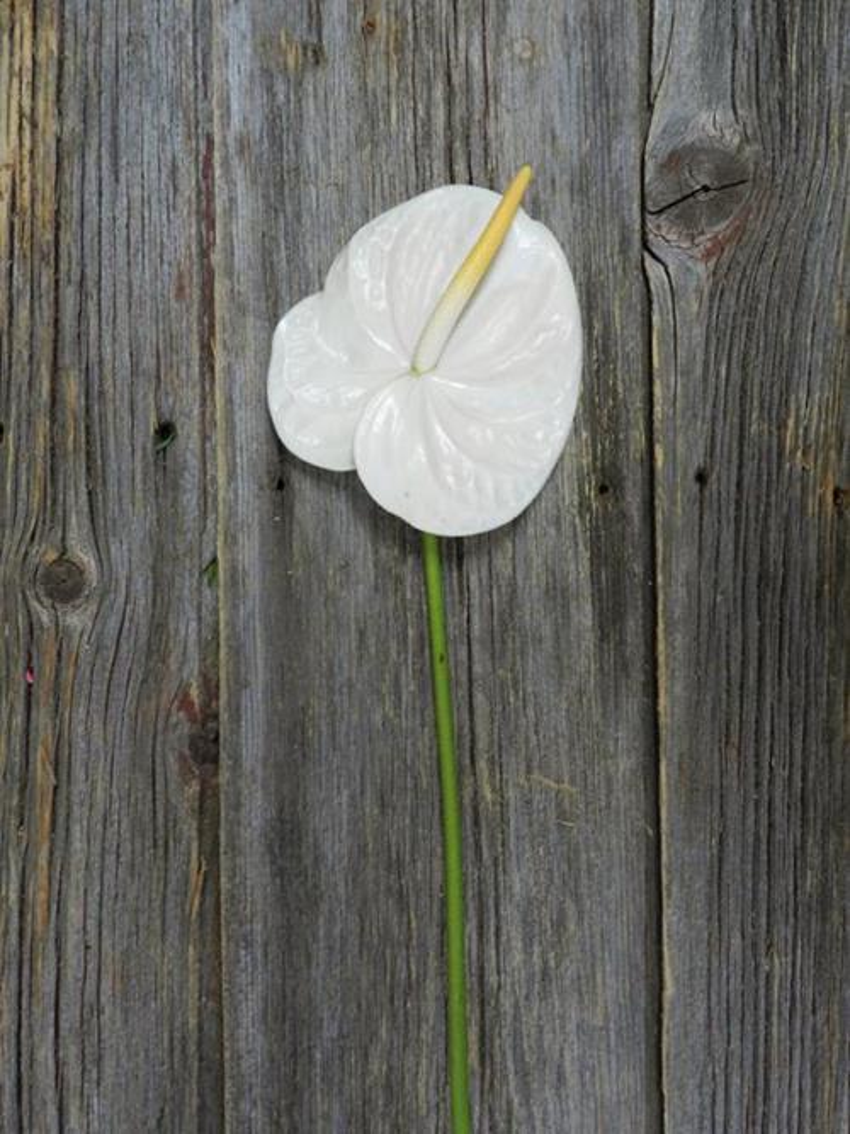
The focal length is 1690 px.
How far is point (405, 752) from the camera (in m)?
0.622
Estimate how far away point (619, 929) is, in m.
0.623
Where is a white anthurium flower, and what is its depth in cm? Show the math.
Location: (436, 361)
Opposite edges: (391, 510), (524, 167)
Apparent size = sqrt((524 - 391)**2 + (510 - 167)**2) = 368 px
Real size ~ 12.8 cm
Distance = focal length * real size / apparent size = 1690 * 12.8 / 368 = 58.8 cm
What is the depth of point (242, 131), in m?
0.615
